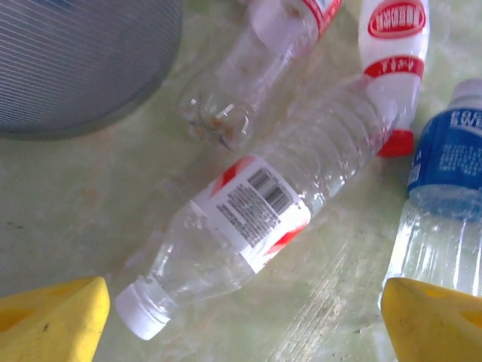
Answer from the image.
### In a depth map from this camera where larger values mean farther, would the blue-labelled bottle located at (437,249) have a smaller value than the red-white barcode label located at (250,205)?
No.

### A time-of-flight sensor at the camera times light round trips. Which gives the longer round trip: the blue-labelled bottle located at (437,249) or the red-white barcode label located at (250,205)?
The blue-labelled bottle.

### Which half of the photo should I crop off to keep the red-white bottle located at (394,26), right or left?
Left.

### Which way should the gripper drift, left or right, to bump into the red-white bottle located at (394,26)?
Right.

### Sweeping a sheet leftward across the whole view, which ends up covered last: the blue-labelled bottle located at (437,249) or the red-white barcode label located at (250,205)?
The red-white barcode label.

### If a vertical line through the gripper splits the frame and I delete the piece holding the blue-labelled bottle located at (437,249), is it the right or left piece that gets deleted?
Right.

